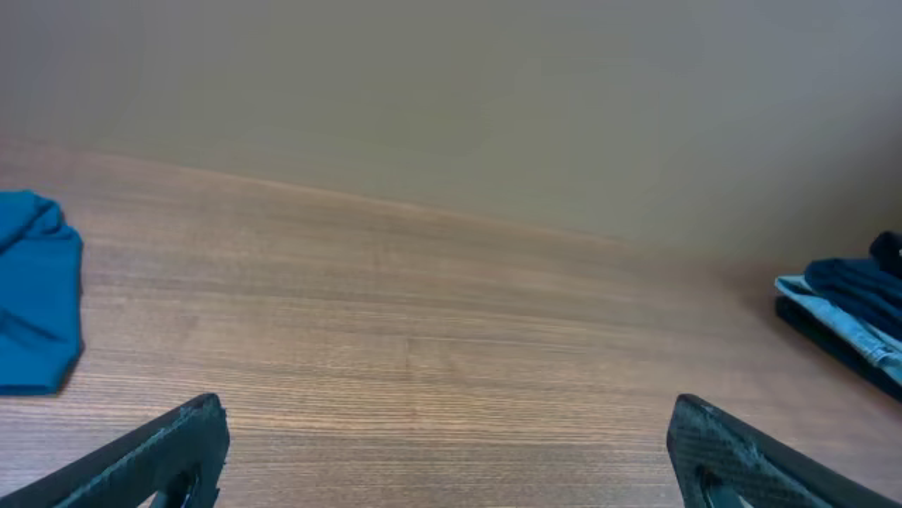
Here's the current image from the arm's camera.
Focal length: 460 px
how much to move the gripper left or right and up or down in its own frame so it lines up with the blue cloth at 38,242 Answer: left 12.9 inches, then down 3.0 inches
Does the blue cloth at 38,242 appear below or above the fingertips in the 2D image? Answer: above
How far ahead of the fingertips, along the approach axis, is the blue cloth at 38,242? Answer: about 10.0 inches
